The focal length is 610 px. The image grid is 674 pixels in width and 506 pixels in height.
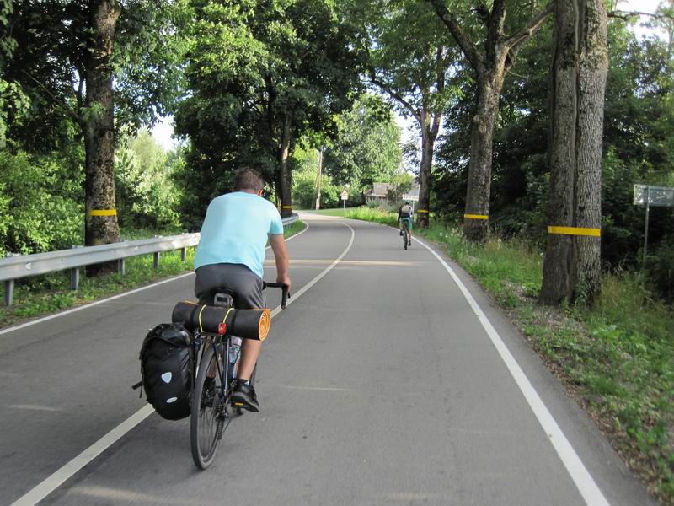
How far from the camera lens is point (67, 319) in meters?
8.44

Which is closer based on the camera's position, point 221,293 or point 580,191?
point 221,293

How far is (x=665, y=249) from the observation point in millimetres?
15398

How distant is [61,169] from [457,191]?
2410 centimetres

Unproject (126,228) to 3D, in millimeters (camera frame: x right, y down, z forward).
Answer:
(-10379, -1186, 29922)

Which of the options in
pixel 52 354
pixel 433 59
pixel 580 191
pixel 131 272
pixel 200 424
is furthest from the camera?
pixel 433 59

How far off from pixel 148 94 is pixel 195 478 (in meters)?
11.6

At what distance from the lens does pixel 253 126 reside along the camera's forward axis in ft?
113

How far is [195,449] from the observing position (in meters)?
3.49

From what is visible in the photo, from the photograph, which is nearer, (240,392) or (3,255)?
(240,392)

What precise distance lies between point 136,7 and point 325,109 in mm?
19655

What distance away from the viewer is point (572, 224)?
9398 millimetres

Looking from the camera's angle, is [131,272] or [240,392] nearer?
[240,392]

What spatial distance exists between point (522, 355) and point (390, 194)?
201 feet

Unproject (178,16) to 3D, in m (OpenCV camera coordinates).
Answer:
(-3.59, -5.35, 13.71)

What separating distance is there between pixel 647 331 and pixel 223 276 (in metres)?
6.82

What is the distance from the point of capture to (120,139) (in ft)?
46.2

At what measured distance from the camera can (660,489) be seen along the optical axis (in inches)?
140

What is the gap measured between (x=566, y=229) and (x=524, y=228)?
49.2ft

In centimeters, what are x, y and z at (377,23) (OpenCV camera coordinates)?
(208, -1192, 3145)

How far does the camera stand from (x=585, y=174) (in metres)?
9.34

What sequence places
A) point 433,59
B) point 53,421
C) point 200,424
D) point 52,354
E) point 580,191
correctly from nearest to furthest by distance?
point 200,424 → point 53,421 → point 52,354 → point 580,191 → point 433,59

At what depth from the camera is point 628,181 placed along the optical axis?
20656 millimetres
